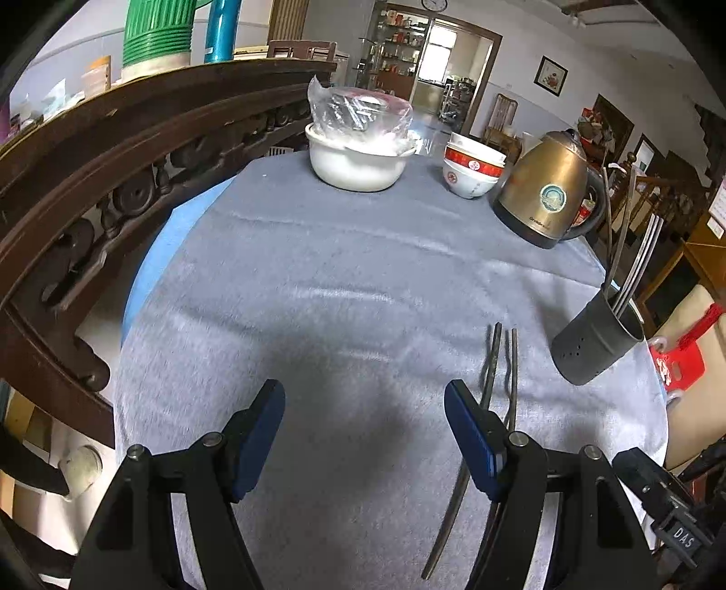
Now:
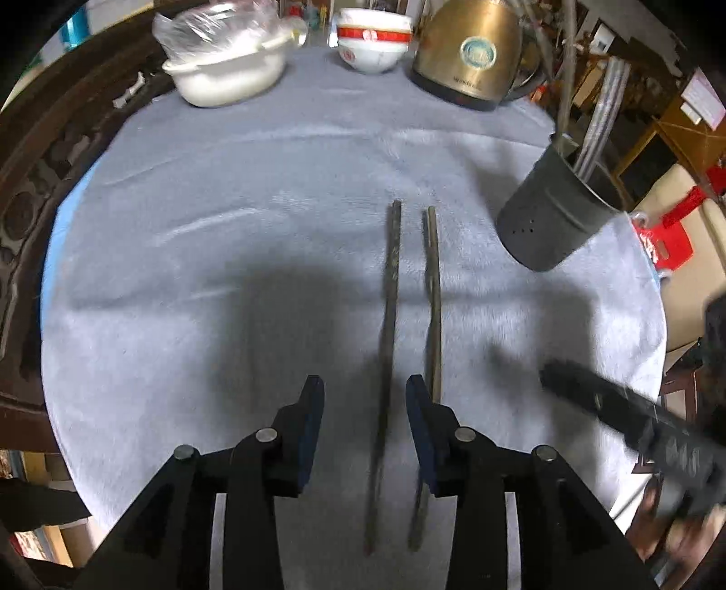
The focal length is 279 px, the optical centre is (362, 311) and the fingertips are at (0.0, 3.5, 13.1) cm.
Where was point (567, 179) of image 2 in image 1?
[607, 317]
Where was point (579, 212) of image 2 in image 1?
[611, 341]
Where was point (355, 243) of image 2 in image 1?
[464, 347]
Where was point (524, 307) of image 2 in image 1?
[565, 409]
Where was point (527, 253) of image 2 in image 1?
[571, 371]
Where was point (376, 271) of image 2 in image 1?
[475, 370]
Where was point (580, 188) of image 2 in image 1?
[615, 323]
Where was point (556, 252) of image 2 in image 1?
[591, 371]
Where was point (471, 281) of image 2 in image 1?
[533, 386]
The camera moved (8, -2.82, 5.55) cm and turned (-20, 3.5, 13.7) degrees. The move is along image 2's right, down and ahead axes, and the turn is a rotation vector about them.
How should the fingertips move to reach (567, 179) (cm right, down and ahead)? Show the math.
Same point in image 1: (607, 317)
Lens distortion: too large to triangulate
Estimated depth ≈ 12.1 cm
Right of the camera ≈ 12.5 cm
Down from the camera ≈ -8.0 cm
From the fingertips = (right, down, depth) - fingertips = (12.5, -8.0, 12.1) - (0.0, 3.5, 13.1) = (12.5, -11.5, -1.0) cm
Between the fingers? no
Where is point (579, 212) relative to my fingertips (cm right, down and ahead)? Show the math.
Same point in image 1: (611, 341)
Lens distortion: too large to triangulate
Estimated depth ≈ 13.4 cm
Right of the camera ≈ 14.4 cm
Down from the camera ≈ -6.5 cm
From the fingertips = (right, down, depth) - fingertips = (14.4, -6.5, 13.4) - (0.0, 3.5, 13.1) = (14.4, -10.0, 0.3) cm
Between the fingers? no
